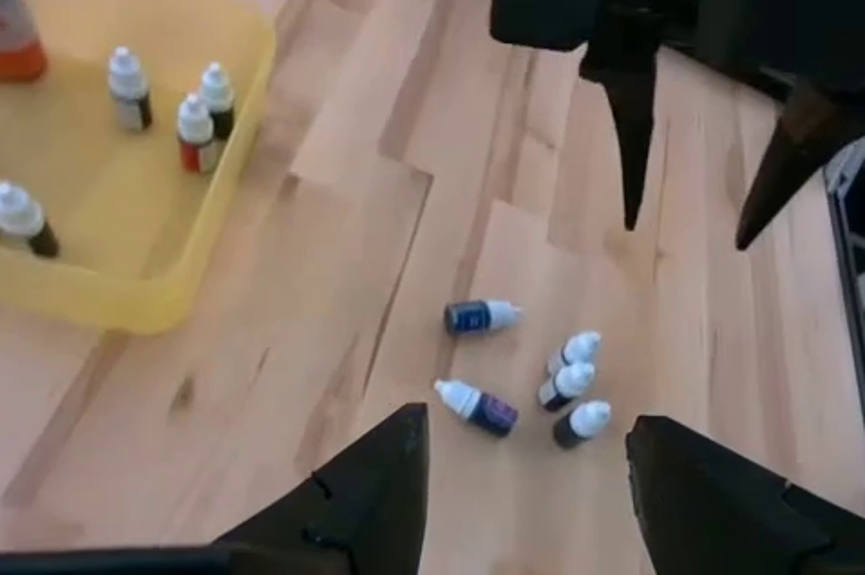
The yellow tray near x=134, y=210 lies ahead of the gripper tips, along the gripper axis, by 22.7cm.
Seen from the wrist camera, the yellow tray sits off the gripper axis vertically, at 0.8cm up.
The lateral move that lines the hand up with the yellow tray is 20.3cm left.
